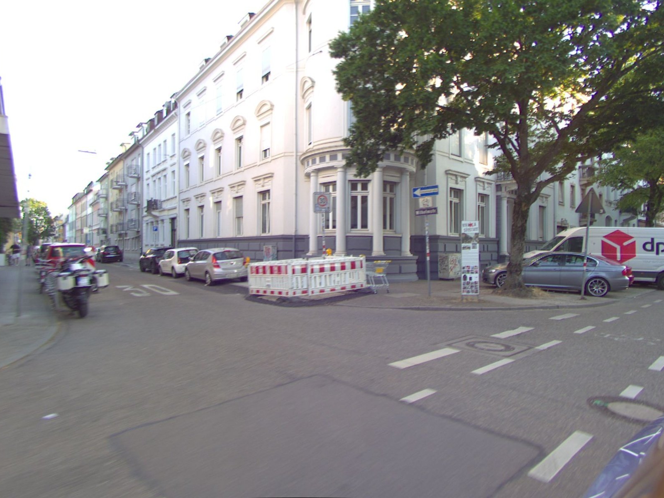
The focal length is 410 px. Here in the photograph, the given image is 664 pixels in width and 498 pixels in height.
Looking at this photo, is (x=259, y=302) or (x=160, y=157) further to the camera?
(x=160, y=157)

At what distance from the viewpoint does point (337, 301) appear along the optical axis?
12.0 m

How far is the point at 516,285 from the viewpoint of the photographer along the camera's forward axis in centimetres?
1336

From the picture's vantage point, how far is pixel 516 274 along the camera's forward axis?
13.4 metres

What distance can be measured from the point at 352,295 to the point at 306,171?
25.2 feet

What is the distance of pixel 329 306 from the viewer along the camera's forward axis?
36.6ft

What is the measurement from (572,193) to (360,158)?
26.1m

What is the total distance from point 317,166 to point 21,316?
11737mm

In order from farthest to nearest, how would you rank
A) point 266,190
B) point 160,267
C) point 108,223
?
point 108,223 > point 160,267 > point 266,190

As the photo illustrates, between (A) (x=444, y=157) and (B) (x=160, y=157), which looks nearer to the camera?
(A) (x=444, y=157)

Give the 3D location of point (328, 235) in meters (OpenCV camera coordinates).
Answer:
(-0.16, -0.56, 17.15)

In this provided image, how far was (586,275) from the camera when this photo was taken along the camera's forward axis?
1437 centimetres

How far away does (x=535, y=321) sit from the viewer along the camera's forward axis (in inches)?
347

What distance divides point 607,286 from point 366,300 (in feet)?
28.8

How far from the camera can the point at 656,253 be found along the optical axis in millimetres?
18373

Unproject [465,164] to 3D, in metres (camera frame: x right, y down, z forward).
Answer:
(6.45, -3.96, 20.53)

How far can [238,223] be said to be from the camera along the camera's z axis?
2370cm

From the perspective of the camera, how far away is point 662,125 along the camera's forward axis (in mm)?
15125

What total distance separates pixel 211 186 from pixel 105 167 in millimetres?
38286

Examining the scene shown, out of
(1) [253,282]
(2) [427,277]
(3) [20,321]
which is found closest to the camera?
(3) [20,321]

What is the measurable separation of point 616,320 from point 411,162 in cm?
994

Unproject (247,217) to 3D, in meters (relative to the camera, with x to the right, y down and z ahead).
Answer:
(-4.63, -1.66, 22.14)

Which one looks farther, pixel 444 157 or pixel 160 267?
pixel 160 267
